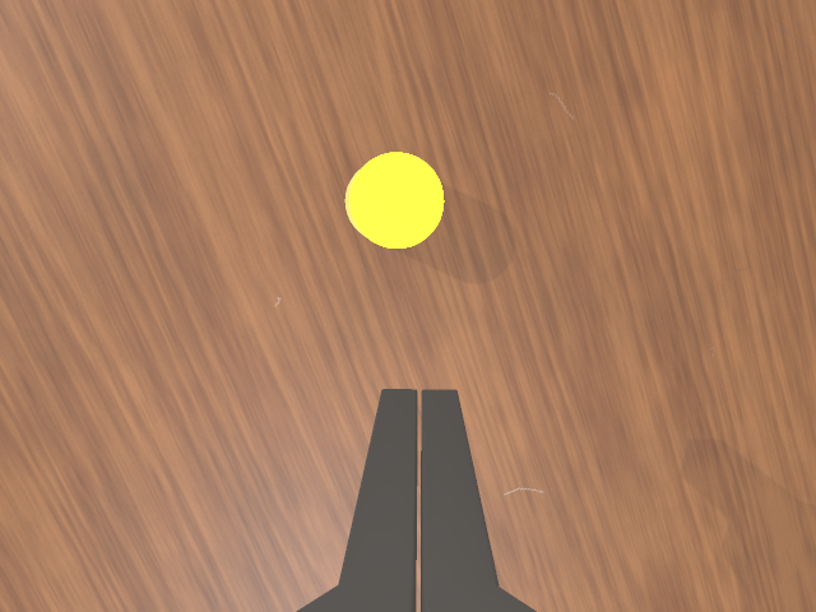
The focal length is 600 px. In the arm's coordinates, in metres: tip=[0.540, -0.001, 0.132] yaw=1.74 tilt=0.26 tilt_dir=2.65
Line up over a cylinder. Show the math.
Cylinder: pixel (395, 200)
Spot straight below the gripper: (362, 302)
Gap right in the image ~ 0.009 m
Gap up in the image ~ 0.040 m
Image right, in the arm's axes = (cos(yaw), sin(yaw)) = (cos(1.74), sin(1.74)) = (-0.168, 0.986)
Image up, in the arm's axes = (-sin(yaw), cos(yaw)) = (-0.986, -0.168)
Move = gap right * image right + gap up * image up = 0.009 * (-0.168, 0.986) + 0.040 * (-0.986, -0.168) = (-0.041, 0.002) m
Goal = tip + move = (0.540, -0.001) + (-0.041, 0.002) = (0.499, 0.001) m
Length of the move = sqrt((-0.041)**2 + 0.002**2) = 0.041 m
Lined up before moving (within 0.02 m)? 0.041 >= 0.02, so no
